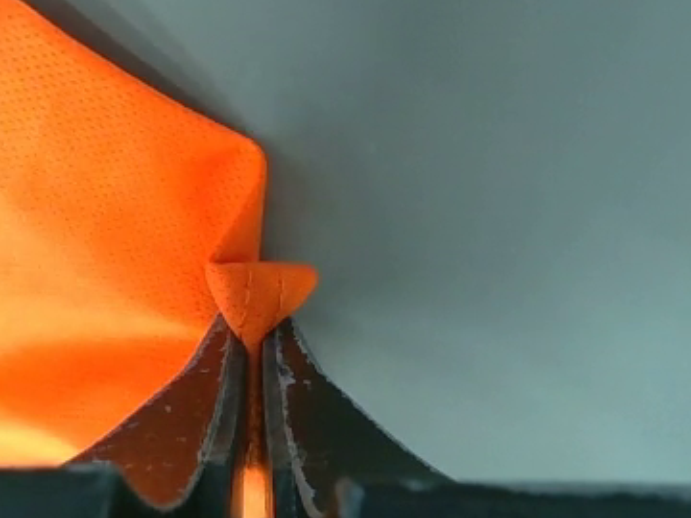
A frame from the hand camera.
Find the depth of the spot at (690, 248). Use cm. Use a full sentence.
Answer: The depth of the spot at (690, 248) is 12.6 centimetres.
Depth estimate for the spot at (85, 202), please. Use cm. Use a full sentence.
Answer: Relative to the camera, the spot at (85, 202) sits at a depth of 14.4 centimetres.
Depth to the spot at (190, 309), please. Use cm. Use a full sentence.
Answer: From the viewpoint of this photo, the spot at (190, 309) is 15.0 centimetres away.
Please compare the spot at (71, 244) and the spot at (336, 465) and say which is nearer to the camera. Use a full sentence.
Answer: Of the spot at (336, 465) and the spot at (71, 244), the one nearer the lens is the spot at (336, 465).
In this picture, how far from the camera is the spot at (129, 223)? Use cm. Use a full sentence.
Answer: The distance between the lens and the spot at (129, 223) is 14.4 centimetres.
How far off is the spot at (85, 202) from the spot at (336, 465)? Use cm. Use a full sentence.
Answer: Taking depth into account, the spot at (336, 465) and the spot at (85, 202) are 8.9 centimetres apart.
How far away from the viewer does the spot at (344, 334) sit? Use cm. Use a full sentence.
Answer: The distance from the camera to the spot at (344, 334) is 15.6 centimetres.
